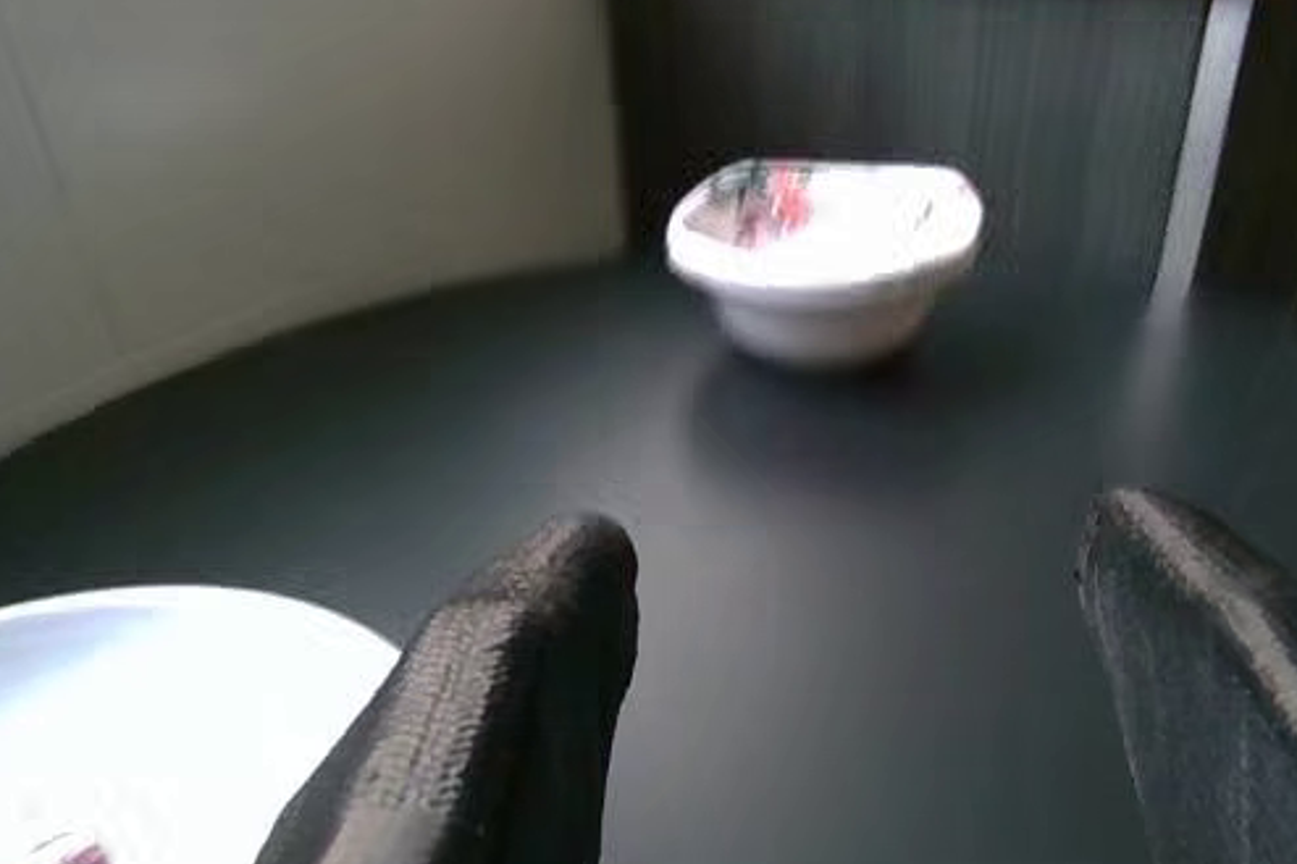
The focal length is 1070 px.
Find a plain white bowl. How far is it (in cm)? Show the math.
Location: (833, 292)
Endpoints: (670, 263), (970, 263)
Apparent size = 970 - 670 = 300 px
True size ≈ 13.5 cm
Depth = focal length · true size / apparent size = 1070 · 13.5 / 300 = 48.1 cm
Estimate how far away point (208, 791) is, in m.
0.25
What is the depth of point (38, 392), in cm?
45.3
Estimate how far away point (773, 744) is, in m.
0.30
